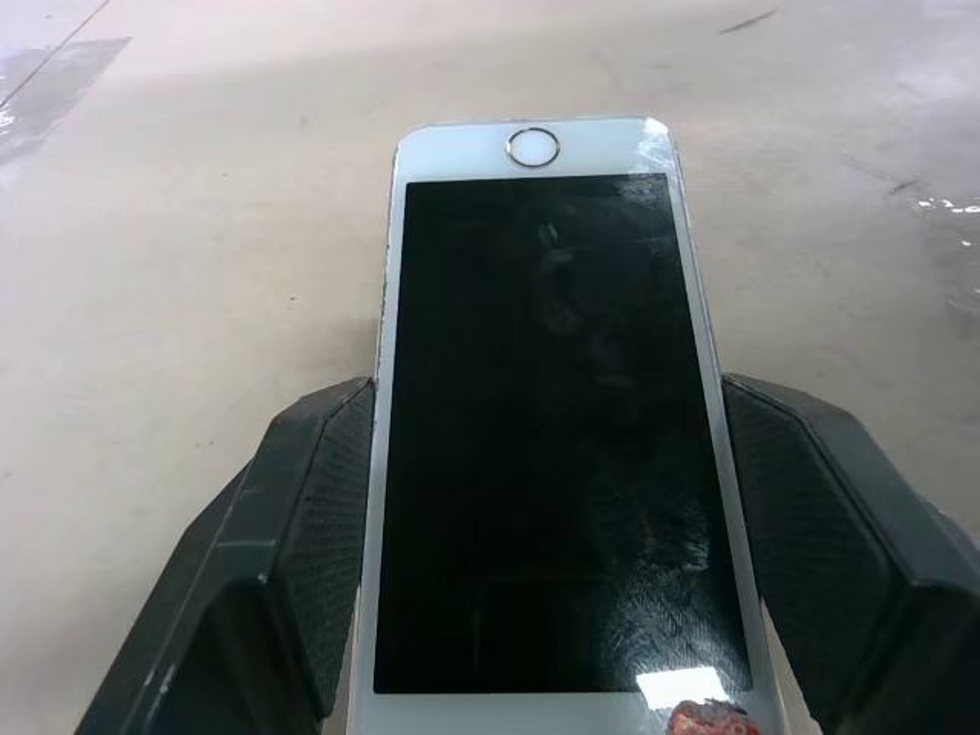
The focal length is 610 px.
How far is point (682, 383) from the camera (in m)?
0.10
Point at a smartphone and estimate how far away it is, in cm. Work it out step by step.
Position in the image: (536, 414)
Edges: (374, 426), (728, 426)
Span in the image = 728 − 374 = 354 px
Real span ≈ 5.5 cm
Depth = focal length × real span / span in the image = 610 × 5.5 / 354 = 9.5 cm
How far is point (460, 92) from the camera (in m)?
0.19
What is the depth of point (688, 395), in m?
0.10
